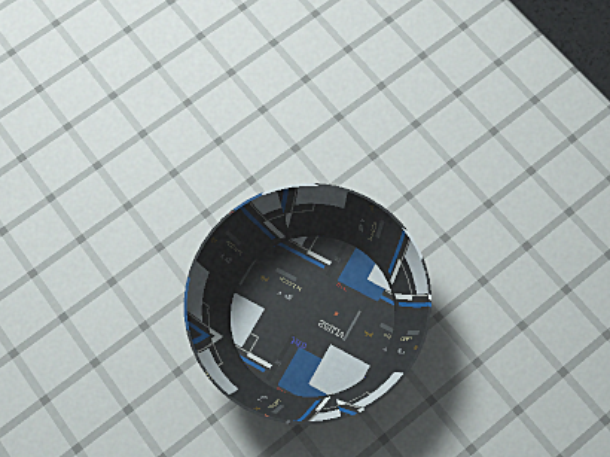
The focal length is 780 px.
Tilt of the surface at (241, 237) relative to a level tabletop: 64 deg
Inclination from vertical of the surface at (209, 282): 25 deg
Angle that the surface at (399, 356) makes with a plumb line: 25 deg
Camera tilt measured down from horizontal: 70 deg
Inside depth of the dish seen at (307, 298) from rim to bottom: 3 cm
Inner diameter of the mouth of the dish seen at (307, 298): 12 cm
